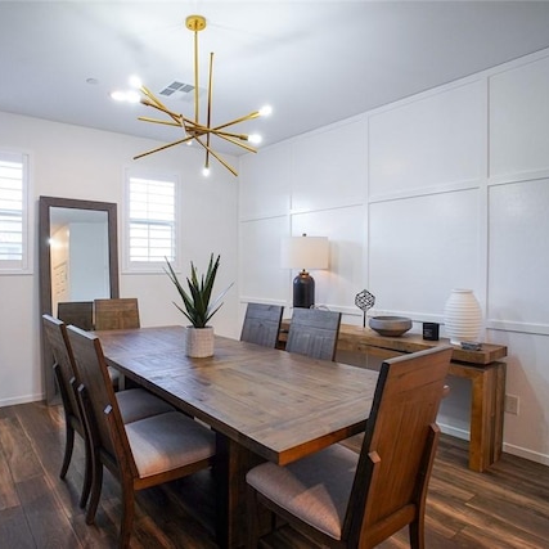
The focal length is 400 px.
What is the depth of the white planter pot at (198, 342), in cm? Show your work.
Edges: (200, 327), (200, 358)
Real span ≈ 18.3 cm
Span in the image = 358 − 327 = 31 px
Depth = focal length × real span / span in the image = 400 × 18.3 / 31 = 236.1 cm
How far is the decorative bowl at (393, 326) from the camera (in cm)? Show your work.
Edges: (368, 326), (412, 326)
Real span ≈ 33.7 cm
Span in the image = 412 − 368 = 44 px
Depth = focal length × real span / span in the image = 400 × 33.7 / 44 = 306.4 cm
